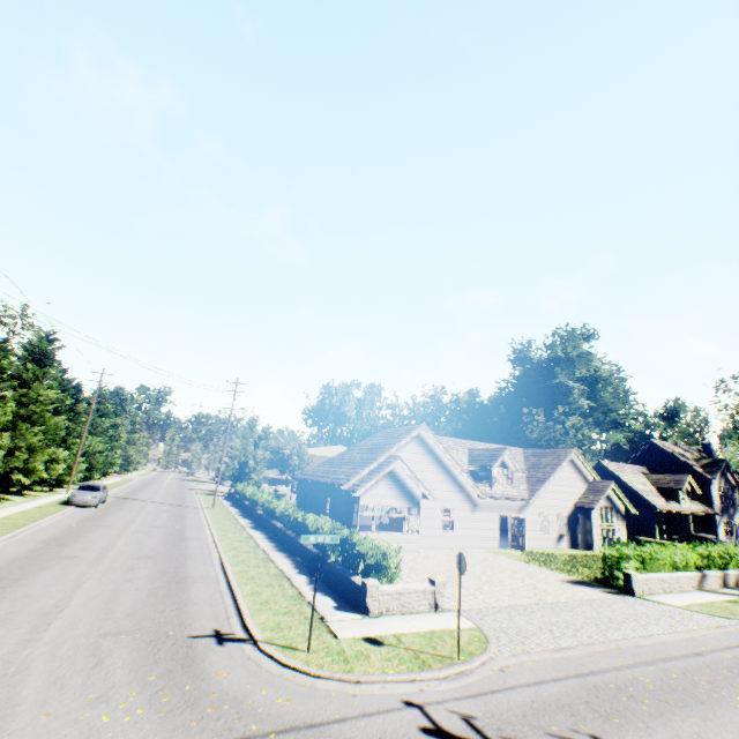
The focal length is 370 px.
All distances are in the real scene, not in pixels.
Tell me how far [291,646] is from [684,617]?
1476 cm

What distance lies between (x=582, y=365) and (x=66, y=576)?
7752 centimetres

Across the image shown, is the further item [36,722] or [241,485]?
[241,485]

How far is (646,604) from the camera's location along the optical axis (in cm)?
1502

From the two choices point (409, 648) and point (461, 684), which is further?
point (409, 648)

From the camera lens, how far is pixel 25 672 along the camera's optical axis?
690 centimetres

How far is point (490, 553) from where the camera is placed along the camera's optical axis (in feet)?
77.2

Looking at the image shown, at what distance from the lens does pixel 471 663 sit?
28.3 ft

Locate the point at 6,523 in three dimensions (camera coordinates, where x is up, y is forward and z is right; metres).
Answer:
(-7.97, 19.09, -18.77)

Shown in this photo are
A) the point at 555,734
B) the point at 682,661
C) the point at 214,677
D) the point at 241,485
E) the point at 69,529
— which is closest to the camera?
the point at 555,734

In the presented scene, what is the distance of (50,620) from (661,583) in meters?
23.3

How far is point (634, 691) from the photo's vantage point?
323 inches

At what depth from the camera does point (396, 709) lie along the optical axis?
22.3 feet

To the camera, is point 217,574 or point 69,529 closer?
point 217,574

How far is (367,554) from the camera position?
1252cm

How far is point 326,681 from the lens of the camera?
7477mm

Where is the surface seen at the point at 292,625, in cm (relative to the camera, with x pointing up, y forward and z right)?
(-681, 984, -205)

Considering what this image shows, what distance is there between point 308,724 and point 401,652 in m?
3.30

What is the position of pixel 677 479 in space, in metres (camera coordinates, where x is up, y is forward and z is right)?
(-11.24, 37.66, 31.36)

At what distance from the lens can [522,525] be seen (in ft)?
85.5

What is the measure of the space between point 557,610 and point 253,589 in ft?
35.3

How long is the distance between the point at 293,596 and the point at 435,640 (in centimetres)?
484

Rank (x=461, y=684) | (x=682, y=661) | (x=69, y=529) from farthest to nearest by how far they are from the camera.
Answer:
(x=69, y=529), (x=682, y=661), (x=461, y=684)
